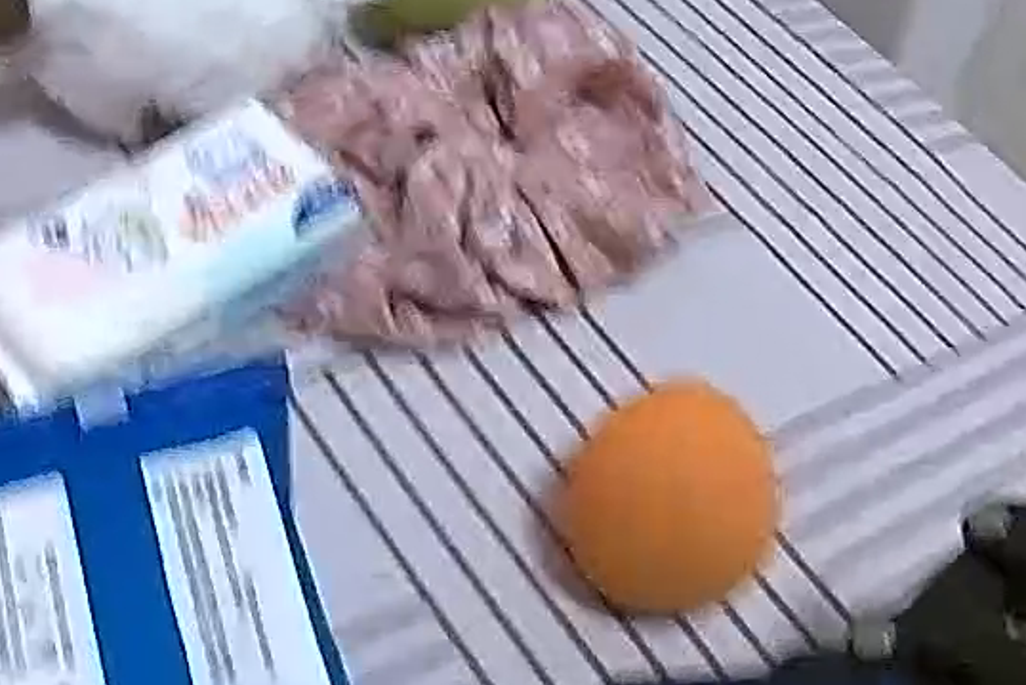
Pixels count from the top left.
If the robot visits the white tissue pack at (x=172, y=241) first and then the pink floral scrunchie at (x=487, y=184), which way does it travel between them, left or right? right
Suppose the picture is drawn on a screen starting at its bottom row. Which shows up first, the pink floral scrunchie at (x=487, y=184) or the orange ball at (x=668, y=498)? the orange ball
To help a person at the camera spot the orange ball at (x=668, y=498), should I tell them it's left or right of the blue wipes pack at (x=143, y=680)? right
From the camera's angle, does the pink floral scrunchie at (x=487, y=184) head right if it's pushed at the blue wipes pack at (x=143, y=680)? no
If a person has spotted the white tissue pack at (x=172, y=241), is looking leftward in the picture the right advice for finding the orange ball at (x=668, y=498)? no
